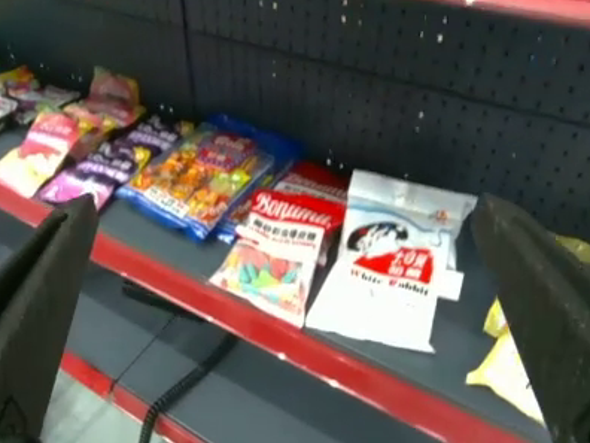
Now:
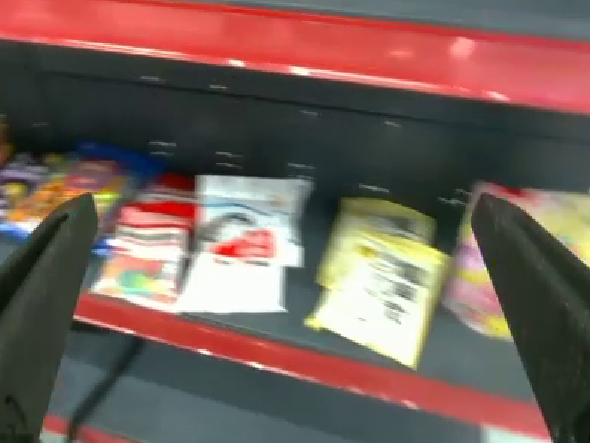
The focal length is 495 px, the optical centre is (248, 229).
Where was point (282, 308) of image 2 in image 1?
[430, 348]
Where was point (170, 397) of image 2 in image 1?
[260, 408]
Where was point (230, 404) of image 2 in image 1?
[324, 433]
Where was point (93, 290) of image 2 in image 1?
[211, 280]
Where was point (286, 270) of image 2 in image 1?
[438, 302]
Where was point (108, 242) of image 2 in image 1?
[235, 229]
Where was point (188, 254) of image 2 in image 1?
[325, 260]
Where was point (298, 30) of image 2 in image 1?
out of view
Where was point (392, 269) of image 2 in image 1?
hidden
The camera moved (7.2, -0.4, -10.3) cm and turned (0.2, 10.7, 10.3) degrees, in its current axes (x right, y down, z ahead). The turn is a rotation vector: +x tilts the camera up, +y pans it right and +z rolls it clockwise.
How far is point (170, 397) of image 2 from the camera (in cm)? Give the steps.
Match in image 1: (260, 408)
Lens distortion: small
Corrected for the turn = (260, 408) rotated by (-0.2, -10.7, -10.3) degrees = (200, 414)
Disparity in x = 200 - 170 = 30 px
Pixels from centre = 200 - 248 = -48 px
Depth = (focal length * move right - pixels from centre * move ahead) / disparity = (495 * 7.2 - (-48) * (-10.3)) / 30 = (3564 - 494.4) / 30 = 3069.6 / 30 = 102.3 cm
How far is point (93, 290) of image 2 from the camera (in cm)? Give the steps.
Match in image 1: (211, 280)
Lens distortion: small
Corrected for the turn = (211, 280) rotated by (-0.2, -10.7, -10.3) degrees = (126, 298)
Disparity in x = 126 - 93 = 33 px
Pixels from centre = 126 - 248 = -122 px
Depth = (focal length * move right - pixels from centre * move ahead) / disparity = (495 * 7.2 - (-122) * (-10.3)) / 33 = (3564 - 1256.6) / 33 = 2307.4 / 33 = 69.9 cm
